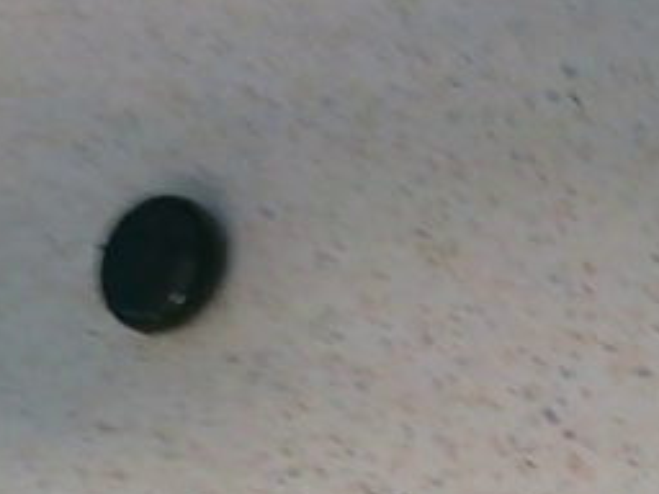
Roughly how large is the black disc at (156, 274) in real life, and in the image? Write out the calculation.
Physical span ≈ 4.6 cm
Edge pixels: (132, 324), (192, 205)
Span in pixels = sqrt((192 - 132)^2 + (324 - 205)^2) = 133 px
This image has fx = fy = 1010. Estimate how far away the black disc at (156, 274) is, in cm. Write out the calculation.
Depth = focal length * physical span / span in pixels = 1010 * 4.6 / 133 = 34.9 cm
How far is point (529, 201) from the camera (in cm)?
30.4
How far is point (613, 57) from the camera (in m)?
0.302
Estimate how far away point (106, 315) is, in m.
0.372
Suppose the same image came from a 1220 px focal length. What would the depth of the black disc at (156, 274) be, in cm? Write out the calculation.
Depth = focal length * physical span / span in pixels = 1220 * 4.6 / 133 = 42.2 cm
